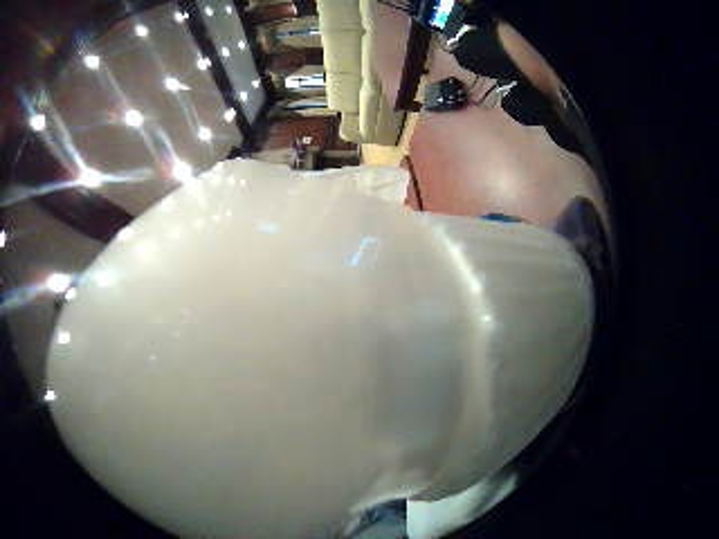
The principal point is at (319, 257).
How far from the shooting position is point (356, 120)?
1676mm

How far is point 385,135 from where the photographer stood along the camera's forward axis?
1.581 metres

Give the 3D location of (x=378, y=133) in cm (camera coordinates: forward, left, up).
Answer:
(156.9, -64.8, 135.2)

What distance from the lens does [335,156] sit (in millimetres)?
4115

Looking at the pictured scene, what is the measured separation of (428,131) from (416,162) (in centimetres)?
12.3

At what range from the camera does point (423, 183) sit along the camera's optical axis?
46.3 centimetres

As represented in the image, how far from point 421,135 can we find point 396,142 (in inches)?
66.22

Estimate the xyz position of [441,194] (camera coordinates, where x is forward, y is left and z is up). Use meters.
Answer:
(0.372, -0.315, 0.164)

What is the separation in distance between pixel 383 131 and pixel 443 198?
1732 millimetres

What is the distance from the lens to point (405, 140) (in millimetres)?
1471

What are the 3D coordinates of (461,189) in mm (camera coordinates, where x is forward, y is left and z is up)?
(287, -303, 145)

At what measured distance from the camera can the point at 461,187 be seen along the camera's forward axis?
28.5cm

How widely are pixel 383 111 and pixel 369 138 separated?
35.1 cm

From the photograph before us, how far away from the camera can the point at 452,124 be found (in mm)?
261

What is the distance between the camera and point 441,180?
362 millimetres

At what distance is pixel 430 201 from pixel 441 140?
0.570 feet

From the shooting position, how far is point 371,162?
9.614ft
